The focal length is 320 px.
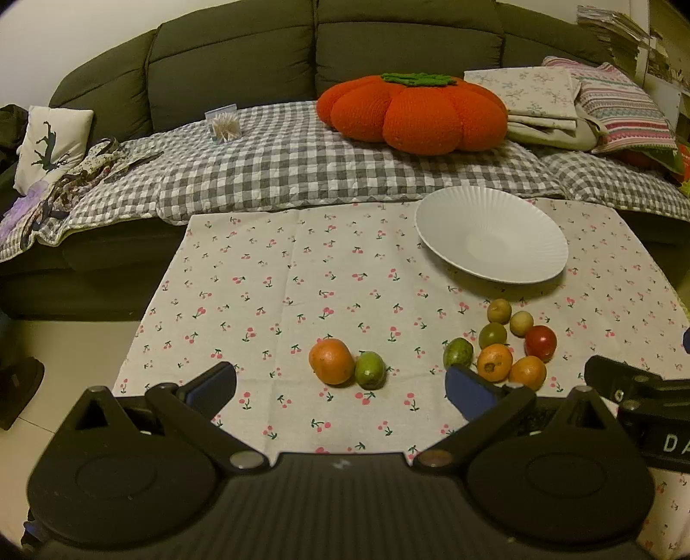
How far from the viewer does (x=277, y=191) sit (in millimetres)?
486

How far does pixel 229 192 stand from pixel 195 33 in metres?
0.791

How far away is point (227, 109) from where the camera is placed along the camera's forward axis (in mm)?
582

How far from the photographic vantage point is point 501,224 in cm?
42.5

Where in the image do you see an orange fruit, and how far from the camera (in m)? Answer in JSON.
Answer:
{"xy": [331, 361], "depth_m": 0.272}

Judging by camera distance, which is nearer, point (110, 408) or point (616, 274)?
point (110, 408)

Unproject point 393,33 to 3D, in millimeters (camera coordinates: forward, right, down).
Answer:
(724, 158, -767)

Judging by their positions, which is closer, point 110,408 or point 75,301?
point 110,408

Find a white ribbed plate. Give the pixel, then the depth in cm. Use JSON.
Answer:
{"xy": [439, 216], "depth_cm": 42.3}

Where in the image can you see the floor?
(64,344)

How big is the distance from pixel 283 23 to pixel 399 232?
83.4cm

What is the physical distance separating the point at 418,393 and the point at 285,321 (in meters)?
0.160

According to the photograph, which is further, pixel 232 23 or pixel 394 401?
pixel 232 23

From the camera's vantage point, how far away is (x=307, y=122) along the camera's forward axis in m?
0.650

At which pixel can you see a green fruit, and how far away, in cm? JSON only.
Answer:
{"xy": [369, 369], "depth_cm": 27.6}

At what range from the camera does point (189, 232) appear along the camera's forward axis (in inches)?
18.49

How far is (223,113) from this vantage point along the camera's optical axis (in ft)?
1.899

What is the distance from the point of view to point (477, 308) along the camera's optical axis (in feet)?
1.119

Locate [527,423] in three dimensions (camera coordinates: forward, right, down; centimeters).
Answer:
(8.0, 5.7, 4.1)

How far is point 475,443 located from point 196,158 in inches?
25.00

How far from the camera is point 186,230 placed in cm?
51.3
